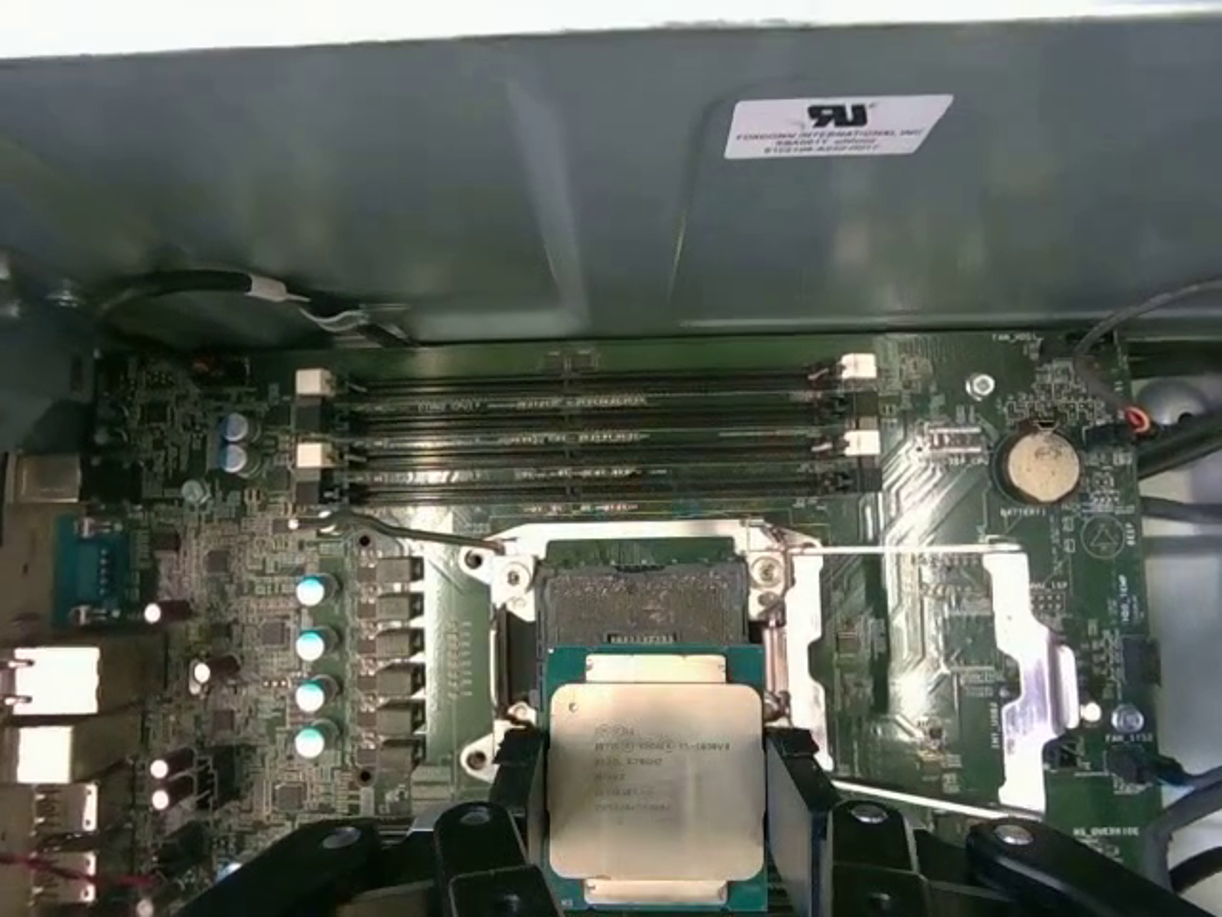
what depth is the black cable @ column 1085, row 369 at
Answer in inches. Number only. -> 7.9
